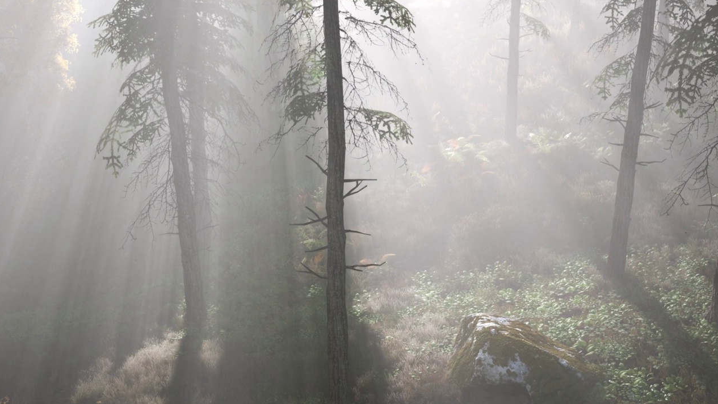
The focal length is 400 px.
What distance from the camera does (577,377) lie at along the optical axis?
21.7 ft

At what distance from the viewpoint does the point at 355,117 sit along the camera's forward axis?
22.2 feet

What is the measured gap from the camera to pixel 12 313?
12949 millimetres

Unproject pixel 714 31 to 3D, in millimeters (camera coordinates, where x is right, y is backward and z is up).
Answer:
(6987, -7905, 3350)

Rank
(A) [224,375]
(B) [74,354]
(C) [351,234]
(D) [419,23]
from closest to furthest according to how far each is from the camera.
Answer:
(A) [224,375], (B) [74,354], (C) [351,234], (D) [419,23]

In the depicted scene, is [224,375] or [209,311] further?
[209,311]

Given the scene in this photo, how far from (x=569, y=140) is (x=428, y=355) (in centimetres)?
1266

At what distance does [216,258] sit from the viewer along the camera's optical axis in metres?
13.6

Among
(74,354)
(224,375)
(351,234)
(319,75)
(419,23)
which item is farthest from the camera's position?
(419,23)

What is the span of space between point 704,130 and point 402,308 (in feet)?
44.3

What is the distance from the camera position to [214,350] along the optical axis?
9.50m

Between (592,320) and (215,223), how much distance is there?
12.8 metres

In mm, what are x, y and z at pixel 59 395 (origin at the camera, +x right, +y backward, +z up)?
(-6549, -8872, -4242)

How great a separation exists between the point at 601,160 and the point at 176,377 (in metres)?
15.7

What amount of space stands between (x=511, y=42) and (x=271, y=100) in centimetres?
1130

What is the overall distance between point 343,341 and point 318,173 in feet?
34.3

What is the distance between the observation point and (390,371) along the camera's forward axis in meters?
8.03

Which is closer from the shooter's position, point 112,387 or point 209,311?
point 112,387

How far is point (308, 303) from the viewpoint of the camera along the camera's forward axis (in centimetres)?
1077

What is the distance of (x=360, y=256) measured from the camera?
522 inches

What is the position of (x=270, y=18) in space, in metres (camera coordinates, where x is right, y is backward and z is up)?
(-4.16, -18.95, 8.62)

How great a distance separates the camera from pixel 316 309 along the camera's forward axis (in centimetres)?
1047
